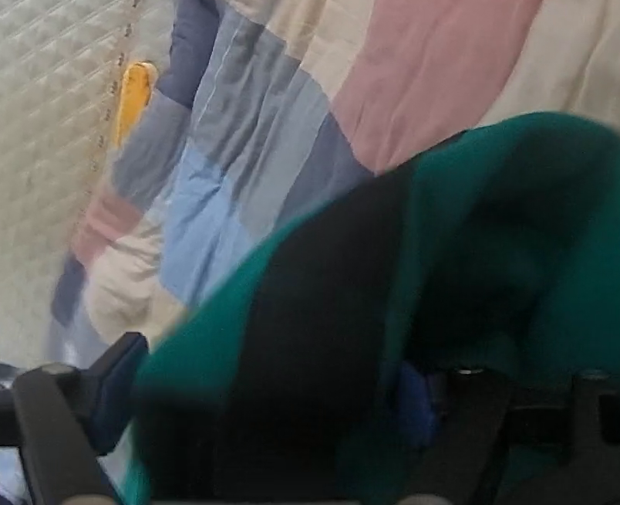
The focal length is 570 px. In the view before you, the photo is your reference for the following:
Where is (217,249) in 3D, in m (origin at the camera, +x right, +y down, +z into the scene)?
(-0.101, -0.004, 0.621)

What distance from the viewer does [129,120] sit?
0.934 m

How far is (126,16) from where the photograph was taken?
2.977ft

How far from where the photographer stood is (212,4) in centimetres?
63.4

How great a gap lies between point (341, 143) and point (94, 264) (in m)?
0.553

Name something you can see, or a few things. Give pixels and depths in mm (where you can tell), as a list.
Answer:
- green garment (557,225)
- quilted headboard (65,40): 901 mm

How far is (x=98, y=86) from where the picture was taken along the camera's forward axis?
0.962 m

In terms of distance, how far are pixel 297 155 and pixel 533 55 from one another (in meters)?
0.270

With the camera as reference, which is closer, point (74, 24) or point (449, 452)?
point (449, 452)

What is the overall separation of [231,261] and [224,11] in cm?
28.1

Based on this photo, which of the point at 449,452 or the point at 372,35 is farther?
the point at 372,35

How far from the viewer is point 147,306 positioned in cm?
77.4

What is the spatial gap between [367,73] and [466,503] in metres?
0.357

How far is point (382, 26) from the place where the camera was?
14.69 inches

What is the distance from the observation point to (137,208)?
0.718 m

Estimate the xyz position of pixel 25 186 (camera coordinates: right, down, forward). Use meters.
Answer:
(-0.562, -0.125, 1.031)

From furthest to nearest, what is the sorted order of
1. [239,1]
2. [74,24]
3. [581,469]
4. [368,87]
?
[74,24]
[239,1]
[368,87]
[581,469]

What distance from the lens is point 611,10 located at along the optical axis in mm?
196
